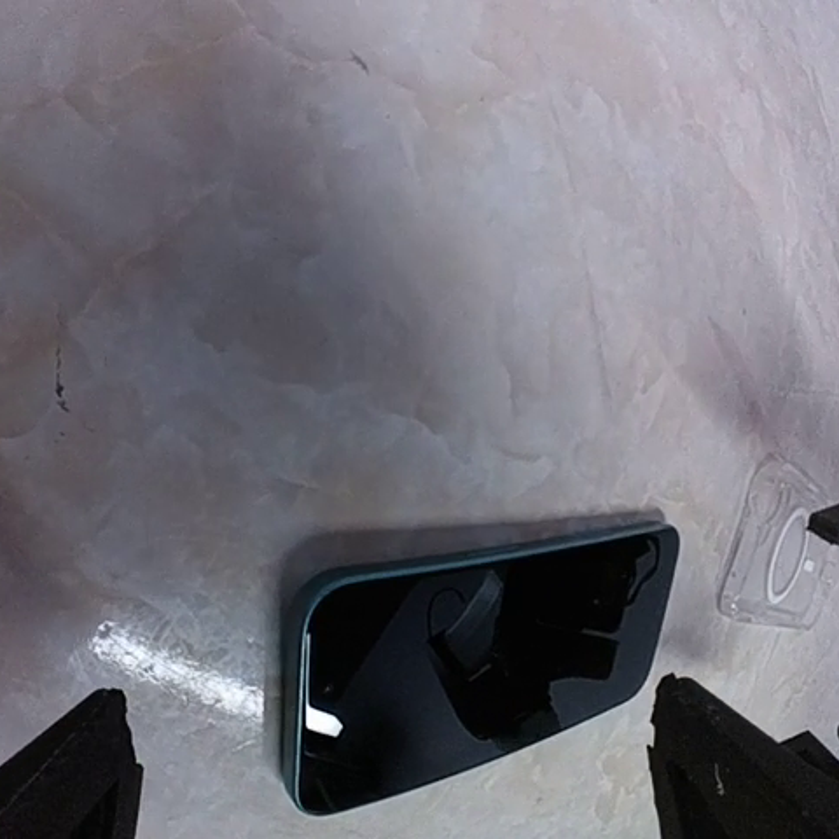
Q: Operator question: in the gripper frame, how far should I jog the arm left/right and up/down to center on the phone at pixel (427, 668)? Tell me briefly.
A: Move 0.010 meters right and 0.035 meters down.
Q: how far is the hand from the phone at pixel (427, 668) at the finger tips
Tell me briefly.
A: 0.056 meters away.
